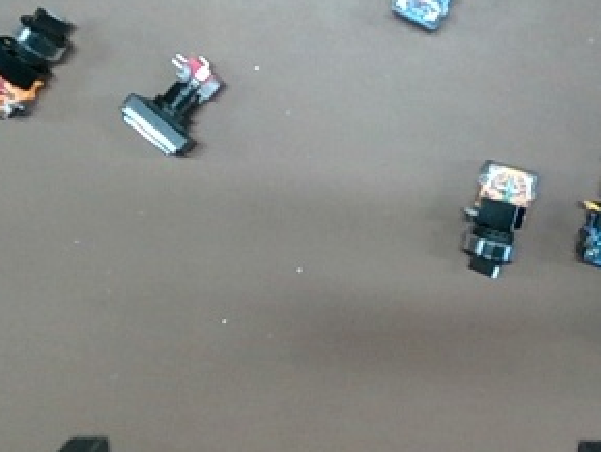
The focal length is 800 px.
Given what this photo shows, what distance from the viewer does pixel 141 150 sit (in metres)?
0.581

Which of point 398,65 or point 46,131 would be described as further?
point 46,131

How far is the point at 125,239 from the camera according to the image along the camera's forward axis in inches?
23.44

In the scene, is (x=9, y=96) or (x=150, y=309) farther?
(x=150, y=309)

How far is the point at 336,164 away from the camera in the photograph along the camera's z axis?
1.852 ft

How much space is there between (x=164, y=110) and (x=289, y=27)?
102mm

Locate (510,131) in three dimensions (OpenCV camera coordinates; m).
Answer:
(0.146, -0.066, 0.543)

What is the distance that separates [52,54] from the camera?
21.99 inches

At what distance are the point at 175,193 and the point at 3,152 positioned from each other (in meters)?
0.128

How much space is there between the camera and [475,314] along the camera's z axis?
0.571m

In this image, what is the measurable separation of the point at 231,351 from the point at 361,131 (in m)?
0.187

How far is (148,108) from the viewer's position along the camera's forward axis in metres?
0.548

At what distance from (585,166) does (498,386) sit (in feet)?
0.560

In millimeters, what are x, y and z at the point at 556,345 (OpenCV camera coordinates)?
(184, 85, 567)

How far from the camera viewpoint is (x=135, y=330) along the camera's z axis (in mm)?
607

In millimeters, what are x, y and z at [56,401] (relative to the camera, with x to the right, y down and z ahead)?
(-180, 129, 626)

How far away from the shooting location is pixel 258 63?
1.833 ft

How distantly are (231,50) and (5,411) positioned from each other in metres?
0.321

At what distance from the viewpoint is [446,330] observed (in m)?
0.576

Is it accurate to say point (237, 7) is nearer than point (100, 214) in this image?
Yes

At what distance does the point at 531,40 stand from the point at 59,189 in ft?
1.152
